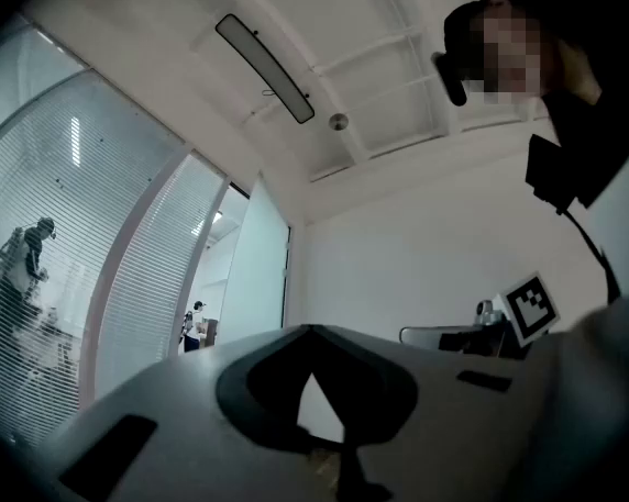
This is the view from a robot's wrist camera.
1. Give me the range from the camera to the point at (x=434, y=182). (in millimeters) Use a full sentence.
The estimated depth of the point at (x=434, y=182) from the camera is 1517 millimeters.
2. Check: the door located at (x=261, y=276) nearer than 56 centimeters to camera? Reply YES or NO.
NO
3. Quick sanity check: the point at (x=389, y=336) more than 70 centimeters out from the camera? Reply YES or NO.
YES
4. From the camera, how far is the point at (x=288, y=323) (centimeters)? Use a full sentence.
The estimated depth of the point at (x=288, y=323) from the camera is 146.9 centimeters.
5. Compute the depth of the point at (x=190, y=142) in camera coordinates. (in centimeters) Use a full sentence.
The range from the camera to the point at (x=190, y=142) is 99.2 centimeters.
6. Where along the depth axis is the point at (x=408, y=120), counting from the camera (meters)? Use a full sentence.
Measured from the camera, the point at (x=408, y=120) is 1.782 meters away.
